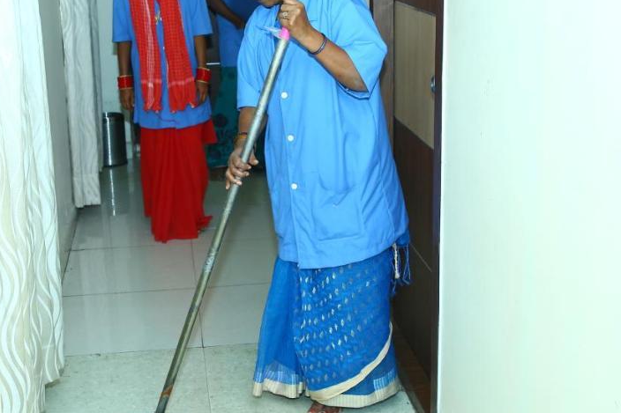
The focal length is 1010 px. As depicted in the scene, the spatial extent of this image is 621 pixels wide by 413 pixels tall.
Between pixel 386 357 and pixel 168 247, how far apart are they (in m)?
1.84

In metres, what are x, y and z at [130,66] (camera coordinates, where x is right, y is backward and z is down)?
(-0.88, -4.86, -0.68)

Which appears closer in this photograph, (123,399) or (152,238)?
(123,399)

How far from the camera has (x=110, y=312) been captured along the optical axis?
386 cm

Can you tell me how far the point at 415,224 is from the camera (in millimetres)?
3210

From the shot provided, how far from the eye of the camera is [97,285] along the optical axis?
416 cm

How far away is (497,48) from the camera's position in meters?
2.09

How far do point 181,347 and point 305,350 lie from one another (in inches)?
14.5

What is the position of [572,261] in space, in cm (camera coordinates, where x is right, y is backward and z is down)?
(44, -175, 9)

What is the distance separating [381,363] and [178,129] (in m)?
2.07

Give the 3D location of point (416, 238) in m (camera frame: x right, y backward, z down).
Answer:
(0.33, -3.20, 0.10)

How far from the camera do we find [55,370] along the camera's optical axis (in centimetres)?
312

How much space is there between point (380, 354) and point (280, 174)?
0.61m

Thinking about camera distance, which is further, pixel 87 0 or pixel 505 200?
pixel 87 0

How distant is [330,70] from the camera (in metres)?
2.63

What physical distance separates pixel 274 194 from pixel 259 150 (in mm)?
2502

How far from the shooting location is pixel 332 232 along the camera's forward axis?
9.31ft

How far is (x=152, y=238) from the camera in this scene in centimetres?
478

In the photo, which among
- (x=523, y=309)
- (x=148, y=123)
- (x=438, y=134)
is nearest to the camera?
(x=523, y=309)

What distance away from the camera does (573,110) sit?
5.58 feet

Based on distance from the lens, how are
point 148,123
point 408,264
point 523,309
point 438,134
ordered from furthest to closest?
point 148,123, point 408,264, point 438,134, point 523,309

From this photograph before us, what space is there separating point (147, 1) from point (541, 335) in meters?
3.16

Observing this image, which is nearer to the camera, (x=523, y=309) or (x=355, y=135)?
(x=523, y=309)
